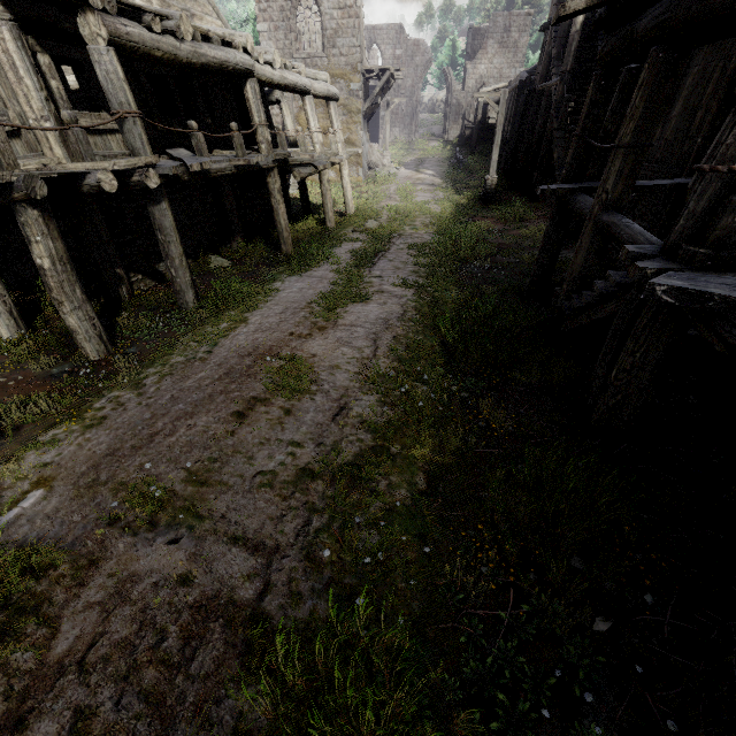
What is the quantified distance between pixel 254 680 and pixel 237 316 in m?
5.88

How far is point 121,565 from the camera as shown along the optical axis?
307 cm

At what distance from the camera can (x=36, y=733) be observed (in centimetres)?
219

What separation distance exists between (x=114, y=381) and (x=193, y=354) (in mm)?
1171

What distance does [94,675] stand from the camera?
242cm

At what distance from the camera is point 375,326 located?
6.83 meters

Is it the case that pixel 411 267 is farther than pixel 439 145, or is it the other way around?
pixel 439 145

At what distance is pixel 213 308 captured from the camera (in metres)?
8.03

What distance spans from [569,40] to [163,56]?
16.9 meters

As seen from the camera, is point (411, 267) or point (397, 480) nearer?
point (397, 480)

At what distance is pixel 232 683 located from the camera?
2361mm

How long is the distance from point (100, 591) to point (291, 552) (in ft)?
4.86

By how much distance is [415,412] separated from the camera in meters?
4.73

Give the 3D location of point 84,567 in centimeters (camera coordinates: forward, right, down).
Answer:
(304, -235, 165)

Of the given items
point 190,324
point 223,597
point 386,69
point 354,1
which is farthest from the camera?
point 386,69

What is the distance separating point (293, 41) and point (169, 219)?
2181 cm

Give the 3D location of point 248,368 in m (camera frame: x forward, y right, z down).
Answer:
(5.71, -1.85, 0.01)

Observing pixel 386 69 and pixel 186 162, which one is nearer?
pixel 186 162

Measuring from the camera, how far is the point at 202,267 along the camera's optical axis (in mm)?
11047

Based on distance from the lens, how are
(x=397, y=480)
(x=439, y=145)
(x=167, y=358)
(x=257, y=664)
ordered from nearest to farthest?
(x=257, y=664) < (x=397, y=480) < (x=167, y=358) < (x=439, y=145)

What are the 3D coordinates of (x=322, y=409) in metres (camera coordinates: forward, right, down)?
(4.79, -0.59, 0.55)

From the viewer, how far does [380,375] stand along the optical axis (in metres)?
5.50

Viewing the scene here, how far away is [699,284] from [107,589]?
524 cm
